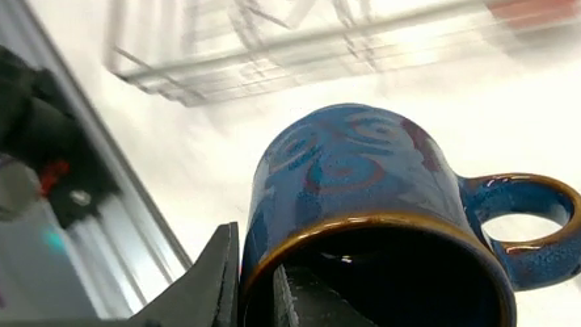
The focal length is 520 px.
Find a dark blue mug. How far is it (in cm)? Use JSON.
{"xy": [360, 201], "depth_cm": 11.2}
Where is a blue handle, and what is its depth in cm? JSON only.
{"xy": [550, 260], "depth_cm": 12.0}
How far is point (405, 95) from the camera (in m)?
0.410
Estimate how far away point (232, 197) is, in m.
0.440
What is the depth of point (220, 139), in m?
0.465
